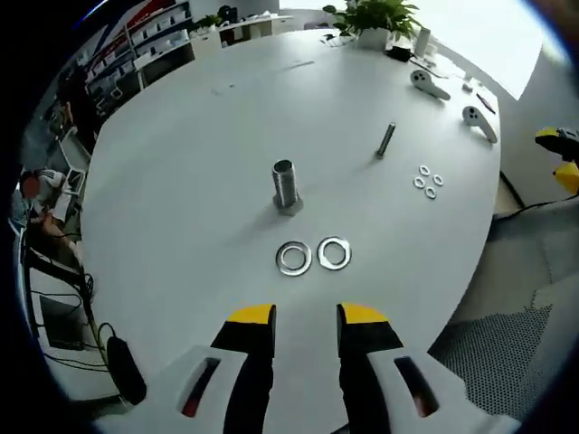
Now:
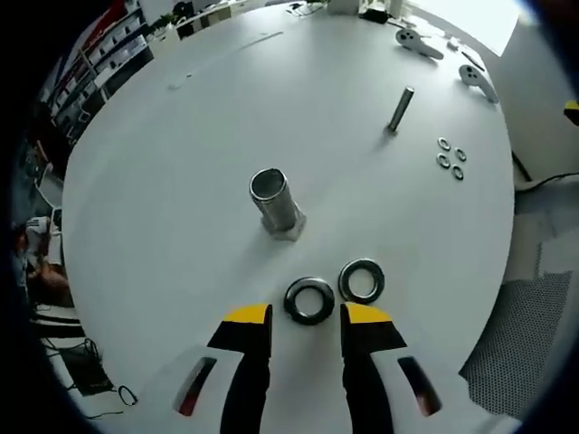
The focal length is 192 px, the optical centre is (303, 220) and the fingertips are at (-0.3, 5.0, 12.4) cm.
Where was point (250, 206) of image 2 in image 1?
[263, 189]
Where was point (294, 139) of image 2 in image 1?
[304, 150]
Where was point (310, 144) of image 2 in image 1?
[316, 155]
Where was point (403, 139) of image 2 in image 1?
[388, 162]
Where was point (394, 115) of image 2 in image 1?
[382, 143]
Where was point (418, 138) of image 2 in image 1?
[402, 163]
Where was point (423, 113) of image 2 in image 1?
[413, 144]
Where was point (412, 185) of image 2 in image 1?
[387, 196]
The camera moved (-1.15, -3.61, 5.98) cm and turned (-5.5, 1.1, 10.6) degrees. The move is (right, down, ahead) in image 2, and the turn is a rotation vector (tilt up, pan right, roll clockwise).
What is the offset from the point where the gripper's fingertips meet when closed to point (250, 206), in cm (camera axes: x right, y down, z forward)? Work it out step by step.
Same point in image 1: (263, 189)
Lens distortion: small
Without the rotation = (263, 189) rotated by (5.5, -1.1, -10.6) degrees = (252, 178)
Parallax in y = 178 - 206 = -28 px
Pixels from centre = 178 - 220 = -42 px
Depth = (focal length × move down - pixels from centre × move ahead) / parallax = (192 × (-3.61) - (-42) × 5.98) / (-28) = (-693.12 - (-251.16)) / (-28) = -441.96 / (-28) = 15.8 cm
Right of the camera = (x - centre x) × depth / focal length = (250 - 303) × 15.8 / 192 = -4.4 cm
Down from the camera = (y - centre y) × depth / focal length = (206 - 220) × 15.8 / 192 = -1.2 cm
From the fingertips = (right, down, depth) - fingertips = (-4.4, -1.2, 15.8) - (-0.3, 5.0, 12.4) = (-4.1, -6.2, 3.4) cm
Between the fingers? no
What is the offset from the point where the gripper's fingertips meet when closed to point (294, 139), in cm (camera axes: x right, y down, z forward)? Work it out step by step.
Same point in image 1: (304, 150)
Lens distortion: too large to triangulate
Depth ≈ 16.9 cm
Right of the camera ≈ -0.8 cm
Down from the camera ≈ -7.6 cm
From the fingertips = (right, down, depth) - fingertips = (-0.8, -7.6, 16.9) - (-0.3, 5.0, 12.4) = (-0.5, -12.6, 4.5) cm
Between the fingers? no
